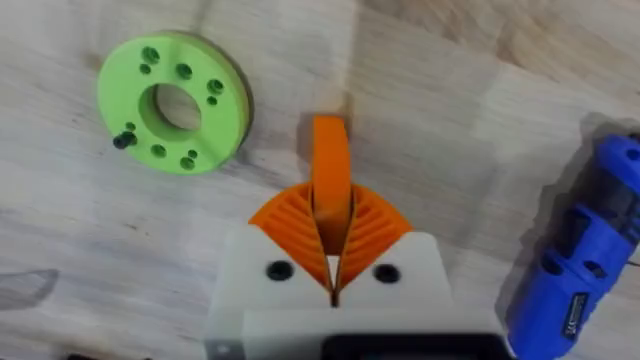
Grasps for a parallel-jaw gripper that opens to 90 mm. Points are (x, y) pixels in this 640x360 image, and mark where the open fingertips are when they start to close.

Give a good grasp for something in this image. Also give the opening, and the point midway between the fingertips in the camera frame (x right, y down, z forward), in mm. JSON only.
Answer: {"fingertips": [[109, 31], [178, 100]], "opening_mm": 53, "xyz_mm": [-110, -66, 223]}

